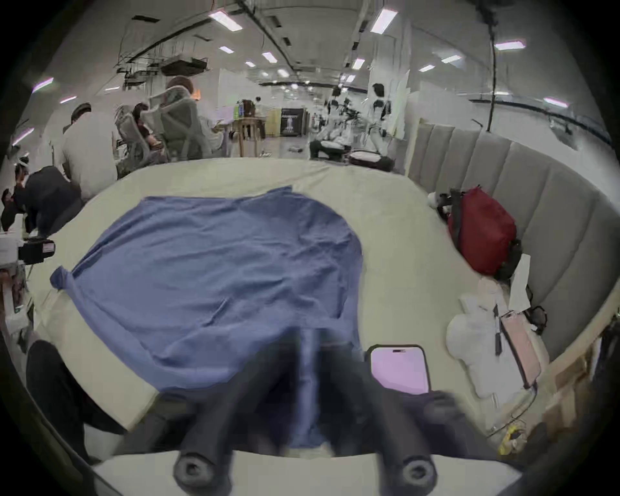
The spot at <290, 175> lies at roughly 27 inches from the camera.
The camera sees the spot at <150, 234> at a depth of 13 inches.
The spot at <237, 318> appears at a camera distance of 8 inches.
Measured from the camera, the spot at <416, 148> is 30 inches away.
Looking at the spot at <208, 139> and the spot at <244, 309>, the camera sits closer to the spot at <244, 309>.
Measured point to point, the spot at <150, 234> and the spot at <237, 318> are 13 inches apart.
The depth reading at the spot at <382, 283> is 11 inches.
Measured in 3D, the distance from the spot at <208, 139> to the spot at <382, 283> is 52 inches.
